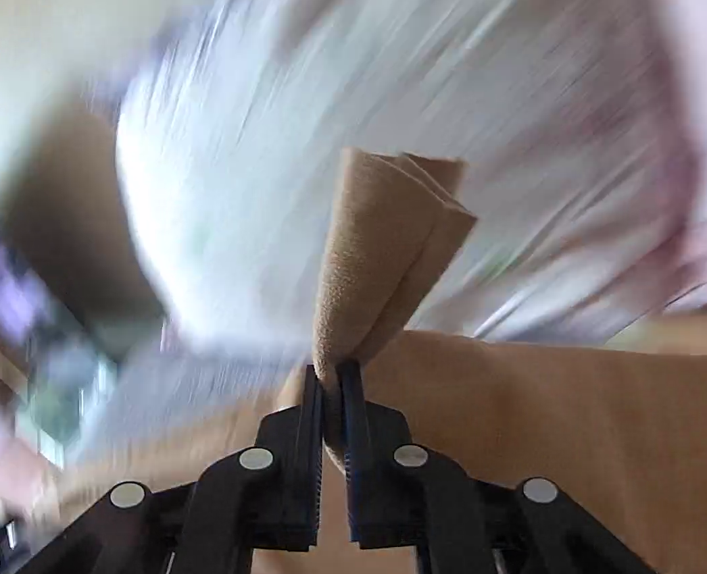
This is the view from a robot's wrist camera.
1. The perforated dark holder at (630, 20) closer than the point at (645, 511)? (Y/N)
I can't answer that: there isn't a perforated dark holder in the photo.
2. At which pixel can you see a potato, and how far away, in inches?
I can't tell, because I don't see any potato.
